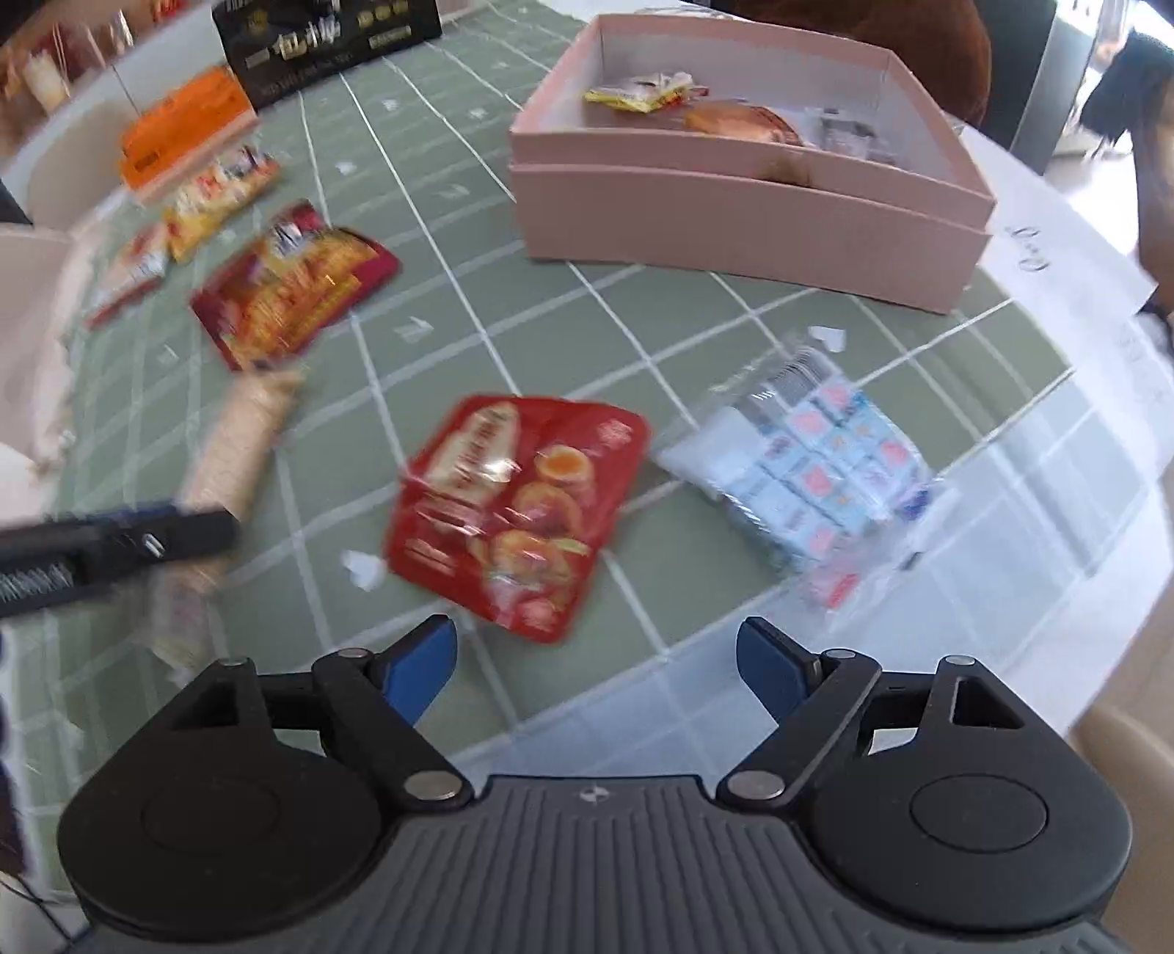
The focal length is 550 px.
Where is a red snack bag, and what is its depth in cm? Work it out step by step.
Location: (507, 508)
Opposite edges: (461, 604), (554, 398)
Apparent size = sqrt((554 - 461)^2 + (604 - 398)^2) = 226 px
Actual size ≈ 7.7 cm
Distance from the camera = focal length * actual size / apparent size = 550 * 7.7 / 226 = 18.7 cm
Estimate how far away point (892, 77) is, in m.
0.235
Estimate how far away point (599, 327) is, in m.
0.221
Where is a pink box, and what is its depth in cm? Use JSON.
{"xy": [605, 183], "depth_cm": 19.6}
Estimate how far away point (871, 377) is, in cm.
20.1
